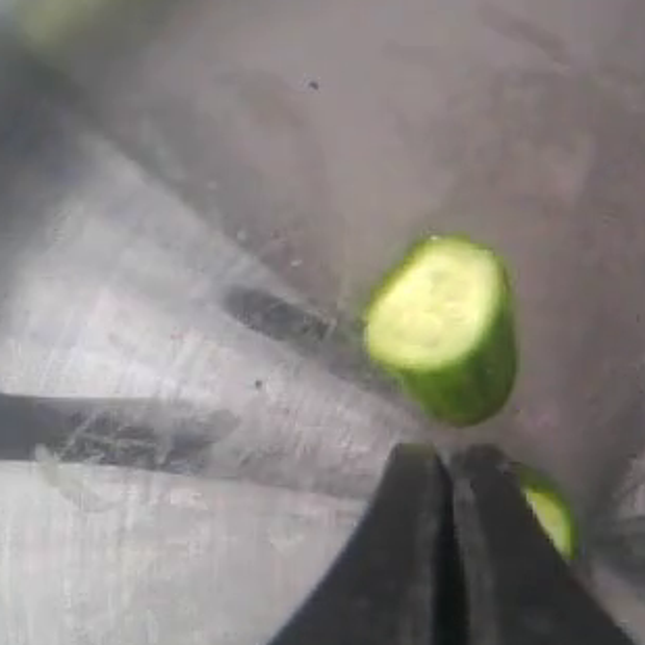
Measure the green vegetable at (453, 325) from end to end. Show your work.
Actual size ≈ 2.7 cm
Edges: (396, 268), (512, 384)
Apparent size = sqrt((512 - 396)^2 + (384 - 268)^2) = 164 px
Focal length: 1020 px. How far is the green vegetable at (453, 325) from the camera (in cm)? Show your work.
Depth = focal length * actual size / apparent size = 1020 * 2.7 / 164 = 16.8 cm
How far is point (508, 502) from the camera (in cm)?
9.9
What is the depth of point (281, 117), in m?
0.159
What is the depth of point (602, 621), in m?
0.080
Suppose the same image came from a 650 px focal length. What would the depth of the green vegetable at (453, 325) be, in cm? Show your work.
Depth = focal length * actual size / apparent size = 650 * 2.7 / 164 = 10.7 cm
